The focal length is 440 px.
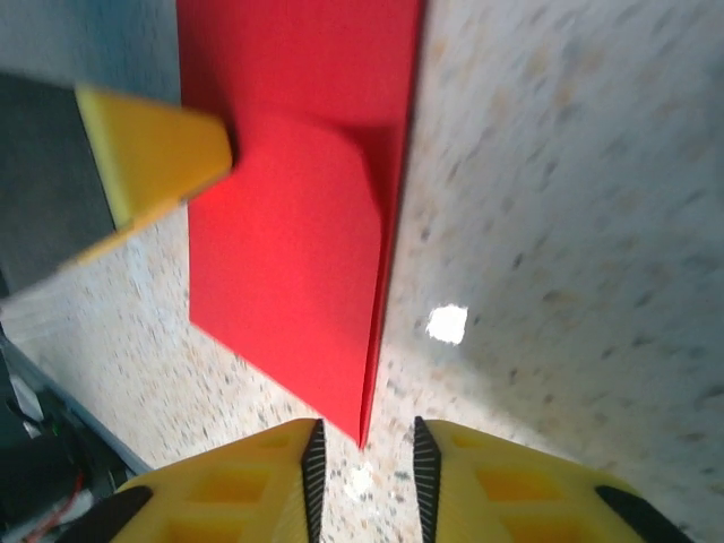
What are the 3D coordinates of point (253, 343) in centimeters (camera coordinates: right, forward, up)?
(-4.0, 16.1, -2.4)

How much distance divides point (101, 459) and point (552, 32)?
407 mm

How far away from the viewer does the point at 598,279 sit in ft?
0.258

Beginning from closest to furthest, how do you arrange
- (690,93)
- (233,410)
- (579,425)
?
(690,93) → (579,425) → (233,410)

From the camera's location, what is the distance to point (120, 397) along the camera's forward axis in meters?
0.293

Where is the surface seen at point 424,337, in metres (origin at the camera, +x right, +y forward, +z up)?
(0.015, 0.108, -0.015)

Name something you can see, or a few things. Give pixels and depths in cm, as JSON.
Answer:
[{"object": "paper", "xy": [295, 250], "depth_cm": 13.1}]

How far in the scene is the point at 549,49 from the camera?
7.4 centimetres

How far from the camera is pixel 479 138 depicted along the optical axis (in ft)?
0.283

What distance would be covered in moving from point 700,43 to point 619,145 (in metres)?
0.016

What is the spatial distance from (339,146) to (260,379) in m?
0.096

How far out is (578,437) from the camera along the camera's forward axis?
0.089m

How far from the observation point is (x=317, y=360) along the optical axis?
0.454 ft

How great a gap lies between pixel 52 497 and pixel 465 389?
40.9 centimetres

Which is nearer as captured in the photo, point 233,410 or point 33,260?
point 33,260

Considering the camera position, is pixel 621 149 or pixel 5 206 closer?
pixel 621 149

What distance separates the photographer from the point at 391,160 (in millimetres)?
100

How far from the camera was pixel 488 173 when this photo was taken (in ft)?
0.285
